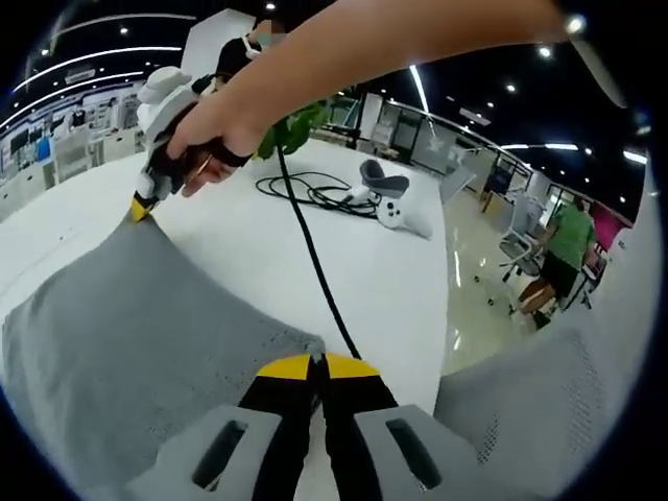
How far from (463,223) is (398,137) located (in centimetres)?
360.0

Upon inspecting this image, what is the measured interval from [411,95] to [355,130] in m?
4.70

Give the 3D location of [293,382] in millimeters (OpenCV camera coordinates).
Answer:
(-13, 52, 79)

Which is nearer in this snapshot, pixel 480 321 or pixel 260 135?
pixel 260 135

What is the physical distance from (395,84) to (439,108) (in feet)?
4.60

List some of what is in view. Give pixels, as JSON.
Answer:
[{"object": "black cable", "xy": [314, 259]}, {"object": "grey towel", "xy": [136, 334]}, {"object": "controller", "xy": [391, 198]}]

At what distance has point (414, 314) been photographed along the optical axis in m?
0.26

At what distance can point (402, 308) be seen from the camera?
10.60 inches

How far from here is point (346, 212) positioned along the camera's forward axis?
1.546ft

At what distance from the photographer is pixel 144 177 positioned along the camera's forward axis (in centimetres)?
16.3

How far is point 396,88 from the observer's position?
4439 millimetres

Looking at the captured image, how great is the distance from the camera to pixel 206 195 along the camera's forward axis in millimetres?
405

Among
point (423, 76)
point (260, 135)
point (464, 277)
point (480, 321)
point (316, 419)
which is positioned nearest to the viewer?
point (316, 419)

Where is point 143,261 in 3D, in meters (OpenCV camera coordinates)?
(-0.202, 0.007, 0.183)

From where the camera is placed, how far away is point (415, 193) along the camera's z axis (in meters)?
0.82

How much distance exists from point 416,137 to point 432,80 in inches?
74.59

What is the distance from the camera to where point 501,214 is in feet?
12.61

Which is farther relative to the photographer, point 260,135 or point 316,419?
point 260,135
